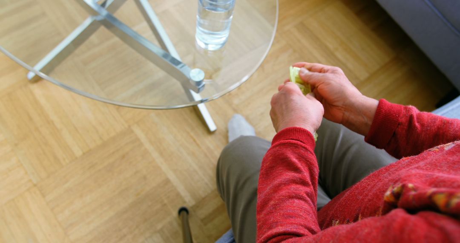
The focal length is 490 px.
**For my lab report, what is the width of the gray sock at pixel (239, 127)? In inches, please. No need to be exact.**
Around 3in

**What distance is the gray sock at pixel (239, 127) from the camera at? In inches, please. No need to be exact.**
Around 55in

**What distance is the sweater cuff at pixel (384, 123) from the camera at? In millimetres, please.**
Around 950mm

